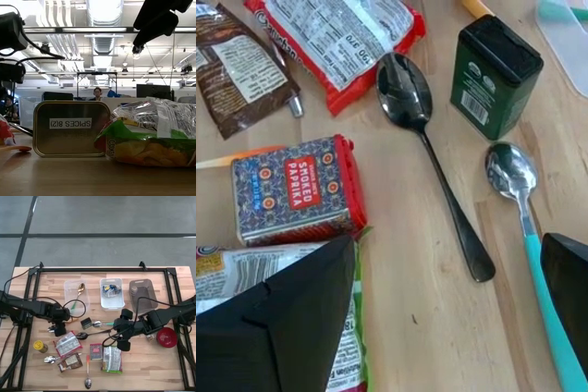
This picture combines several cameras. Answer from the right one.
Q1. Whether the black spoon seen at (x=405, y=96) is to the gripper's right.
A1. No

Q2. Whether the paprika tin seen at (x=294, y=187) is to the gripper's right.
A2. No

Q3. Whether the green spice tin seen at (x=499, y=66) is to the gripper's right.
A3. Yes

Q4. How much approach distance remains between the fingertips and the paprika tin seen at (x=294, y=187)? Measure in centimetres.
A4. Around 13.2 centimetres to go.

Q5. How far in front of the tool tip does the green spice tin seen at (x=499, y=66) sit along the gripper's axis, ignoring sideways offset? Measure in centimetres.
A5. Still 15.0 centimetres.

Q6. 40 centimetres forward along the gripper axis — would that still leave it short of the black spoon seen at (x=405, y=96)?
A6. No

